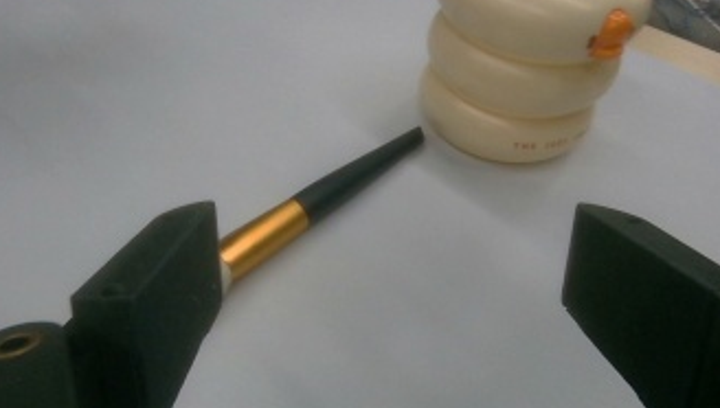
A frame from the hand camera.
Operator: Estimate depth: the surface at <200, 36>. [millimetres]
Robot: 349 mm.
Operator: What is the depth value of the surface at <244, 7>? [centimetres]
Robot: 38.0 cm.
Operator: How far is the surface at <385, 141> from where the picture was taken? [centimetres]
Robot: 28.2 cm.
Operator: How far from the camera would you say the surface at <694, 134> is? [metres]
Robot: 0.304 m.
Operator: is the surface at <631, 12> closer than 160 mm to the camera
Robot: No.
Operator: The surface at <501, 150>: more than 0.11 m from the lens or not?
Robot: Yes.
